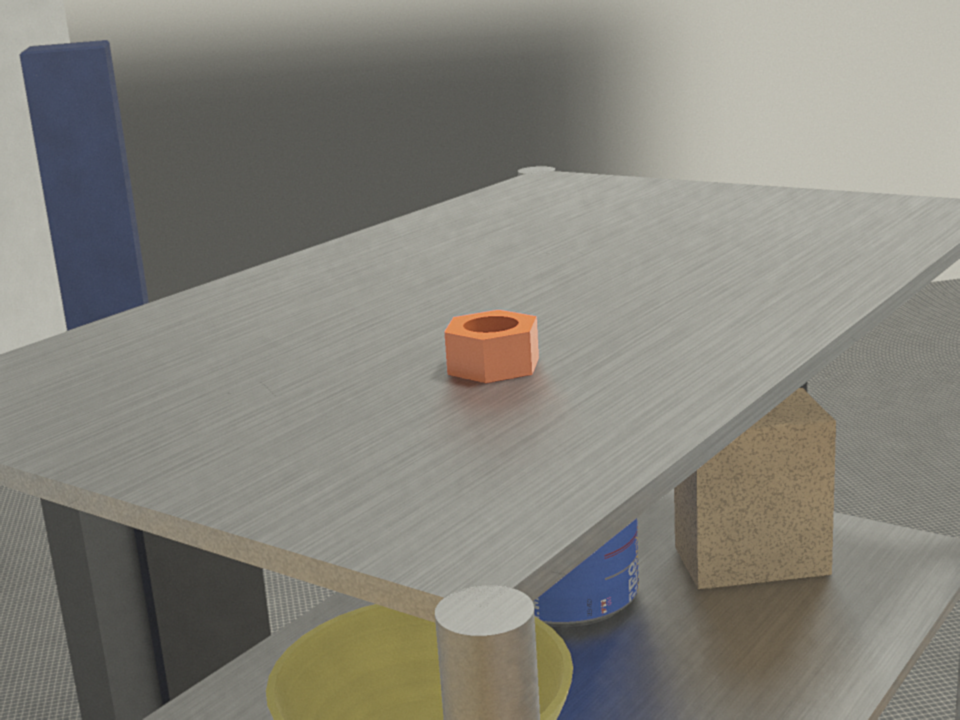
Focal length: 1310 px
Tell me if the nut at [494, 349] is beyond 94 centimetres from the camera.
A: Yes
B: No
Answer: B
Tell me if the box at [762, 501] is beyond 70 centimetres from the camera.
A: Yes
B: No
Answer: B
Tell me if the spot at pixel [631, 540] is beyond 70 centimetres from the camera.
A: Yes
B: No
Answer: B
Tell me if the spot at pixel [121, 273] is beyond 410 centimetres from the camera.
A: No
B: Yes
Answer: A
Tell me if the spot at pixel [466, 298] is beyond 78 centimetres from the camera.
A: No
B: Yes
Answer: A
